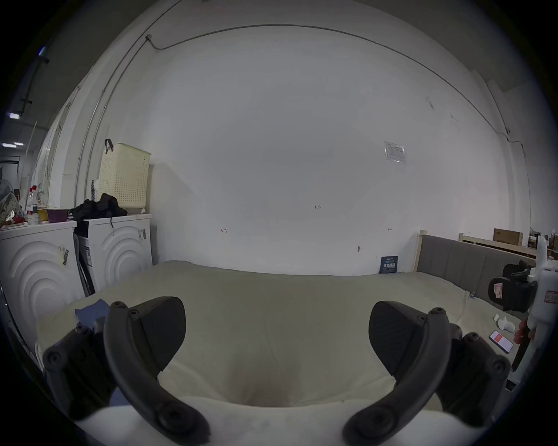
Q: So is point [149, 134] further from the camera than 210 centimeters, would you say? Yes or no?
A: No.
Q: Hey, which is nearer the camera, point [371, 144] or point [197, 330]?
A: point [197, 330]
Q: What distance separates point [301, 179] from the camera, in centimetres? Just the number.
A: 109.4
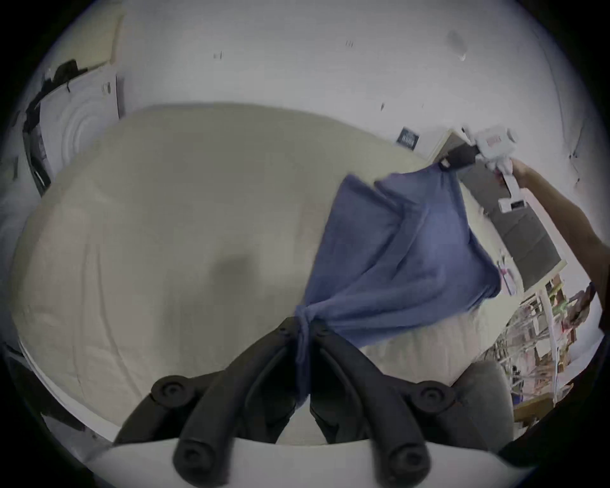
Q: So is point [388, 139] further from the camera than 200 centimeters, would you say? Yes or no?
A: No.
Q: Hey, which is nearer the camera, point [216, 112] or point [202, 222]?
A: point [202, 222]
Q: What distance separates point [205, 175] from the camera, in centimetres? Just the number.
A: 27.2
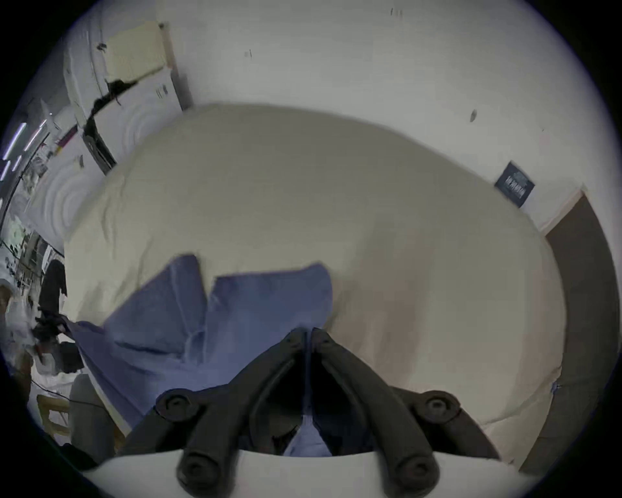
Q: So is point [442, 274] further from the camera than 54 centimeters, would you say? Yes or no?
A: No.
Q: Hey, which is nearer the camera, point [197, 314] or point [350, 372]?
A: point [350, 372]
Q: What distance separates the shirt near [235, 320] from the camera, in centimetres? Just the number.
A: 22.5
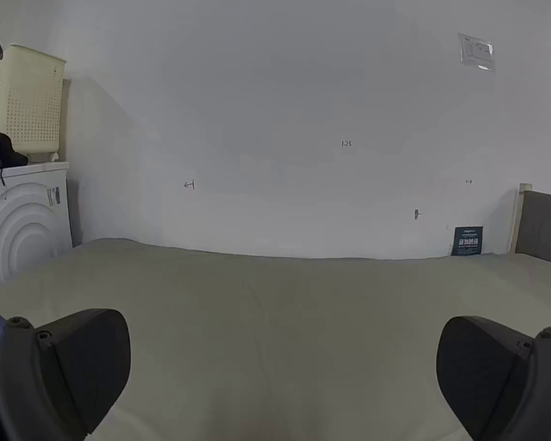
Q: So is point [412, 173] further from the camera than 200 centimeters, would you say? Yes or no?
A: No.
Q: What distance separates point [479, 99] from the camera, in centimetres? Just the number.
A: 97.3
